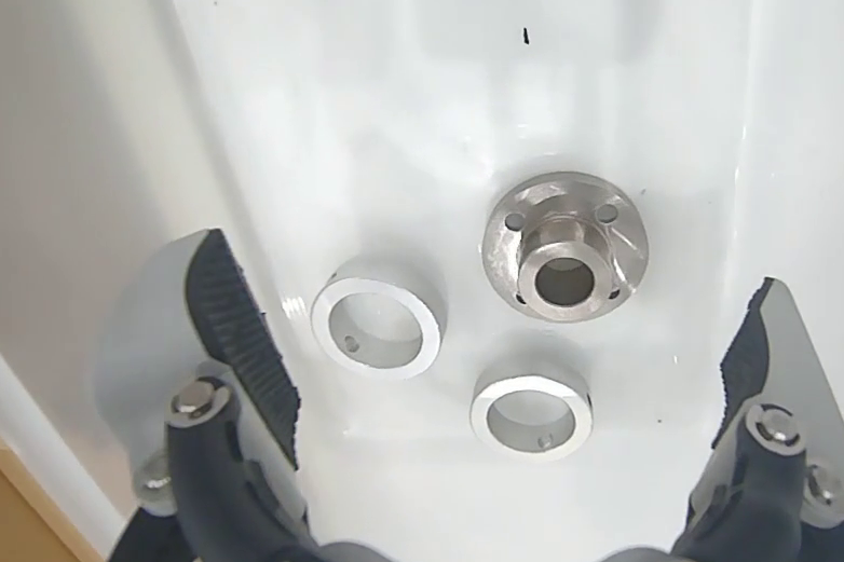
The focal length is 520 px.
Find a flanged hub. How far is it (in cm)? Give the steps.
Pixel: (567, 262)
Edges: (482, 247), (647, 247)
Apparent span = 647 - 482 = 165 px
True span: about 5.5 cm
Distance from the camera = focal length * true span / apparent span = 520 * 5.5 / 165 = 17.3 cm
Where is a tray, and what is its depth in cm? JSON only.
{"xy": [250, 2], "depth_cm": 15.3}
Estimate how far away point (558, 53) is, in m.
0.15
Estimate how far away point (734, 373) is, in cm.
11.0
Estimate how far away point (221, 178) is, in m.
0.18
